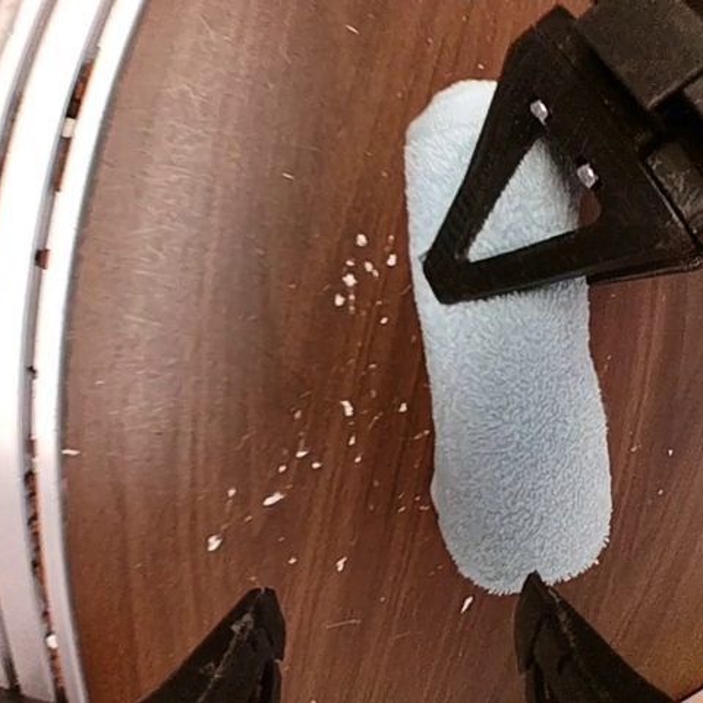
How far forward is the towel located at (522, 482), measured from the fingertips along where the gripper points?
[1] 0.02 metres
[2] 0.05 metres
2
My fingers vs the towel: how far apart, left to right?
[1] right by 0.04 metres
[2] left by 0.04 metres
1
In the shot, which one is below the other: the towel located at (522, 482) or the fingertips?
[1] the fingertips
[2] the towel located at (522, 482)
1
